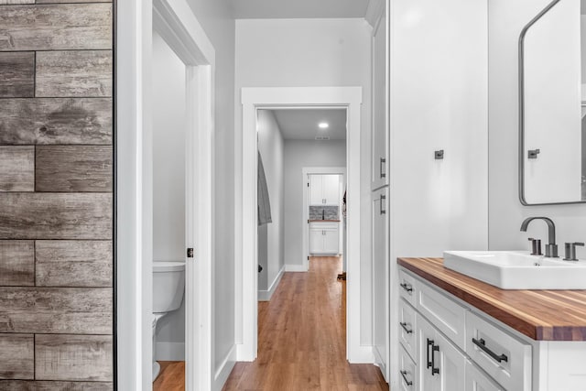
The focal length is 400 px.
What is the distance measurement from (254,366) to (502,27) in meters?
2.61

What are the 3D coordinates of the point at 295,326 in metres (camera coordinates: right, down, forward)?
(0.02, 1.25, 3.86)

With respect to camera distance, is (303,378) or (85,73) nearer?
(85,73)

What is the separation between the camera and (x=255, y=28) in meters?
3.05

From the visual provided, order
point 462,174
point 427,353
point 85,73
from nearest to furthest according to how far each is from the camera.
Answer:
1. point 85,73
2. point 427,353
3. point 462,174

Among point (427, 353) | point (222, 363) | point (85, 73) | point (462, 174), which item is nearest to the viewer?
point (85, 73)

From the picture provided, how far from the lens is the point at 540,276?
50.1 inches

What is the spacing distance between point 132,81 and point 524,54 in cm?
170

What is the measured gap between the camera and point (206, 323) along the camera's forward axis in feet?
7.32

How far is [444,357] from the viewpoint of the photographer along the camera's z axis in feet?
4.95

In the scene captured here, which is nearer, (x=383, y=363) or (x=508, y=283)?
(x=508, y=283)

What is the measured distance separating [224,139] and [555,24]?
6.12 ft

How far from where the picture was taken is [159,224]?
117 inches

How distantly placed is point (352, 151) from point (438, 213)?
957 mm

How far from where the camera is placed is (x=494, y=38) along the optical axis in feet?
6.91

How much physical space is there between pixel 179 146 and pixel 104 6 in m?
1.85

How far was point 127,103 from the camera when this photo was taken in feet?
4.09

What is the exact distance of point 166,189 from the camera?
117 inches

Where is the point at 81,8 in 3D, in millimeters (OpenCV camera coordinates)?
(-624, -552, 1197)

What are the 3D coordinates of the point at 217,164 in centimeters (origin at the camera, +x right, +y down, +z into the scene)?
(-46, -19, 246)

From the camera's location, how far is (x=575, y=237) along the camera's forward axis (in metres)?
1.53

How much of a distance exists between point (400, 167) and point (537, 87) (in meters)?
0.71
